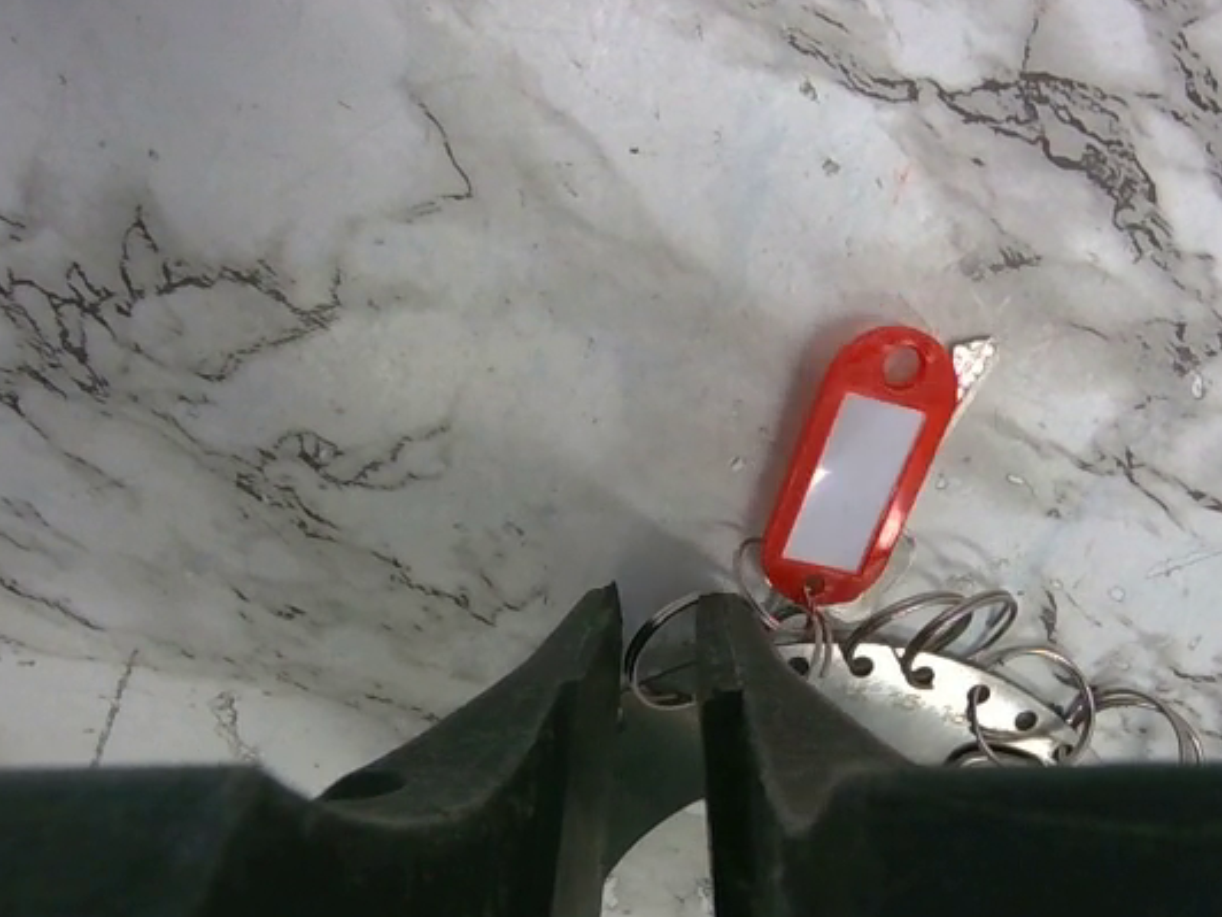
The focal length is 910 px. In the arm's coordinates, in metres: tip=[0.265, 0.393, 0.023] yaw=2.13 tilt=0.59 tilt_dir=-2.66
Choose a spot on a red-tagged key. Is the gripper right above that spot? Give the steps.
Red-tagged key: pixel (883, 412)
Where the gripper would land: (657, 594)
Gap right in the picture ≈ 0.035 m
Gap up in the picture ≈ 0.032 m
Picture right, in the arm's axes = (cos(yaw), sin(yaw)) = (cos(2.13), sin(2.13)) = (-0.531, 0.848)
Picture up, in the arm's axes = (-sin(yaw), cos(yaw)) = (-0.848, -0.531)
Move = gap right × picture right + gap up × picture up = 0.035 × (-0.531, 0.848) + 0.032 × (-0.848, -0.531) = (-0.046, 0.013) m
Target = tip + move = (0.265, 0.393) + (-0.046, 0.013) = (0.219, 0.406) m
Distance to move = √((-0.046)² + 0.013²) = 0.048 m
Lined up (within 0.02 m)? 0.048 ≥ 0.02, so no
